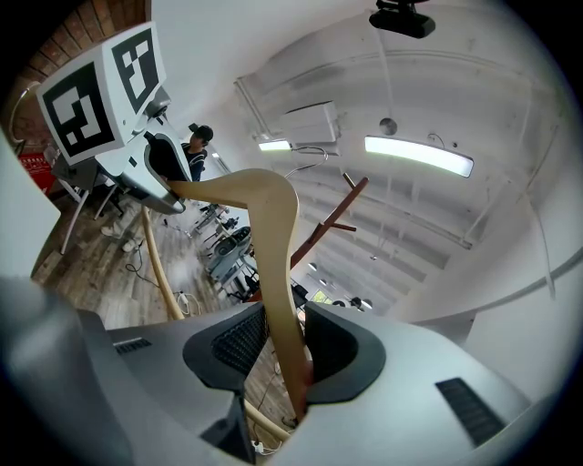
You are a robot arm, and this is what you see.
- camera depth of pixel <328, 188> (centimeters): 327
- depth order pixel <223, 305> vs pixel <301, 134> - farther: pixel <223, 305>
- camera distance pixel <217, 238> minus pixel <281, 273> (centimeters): 371
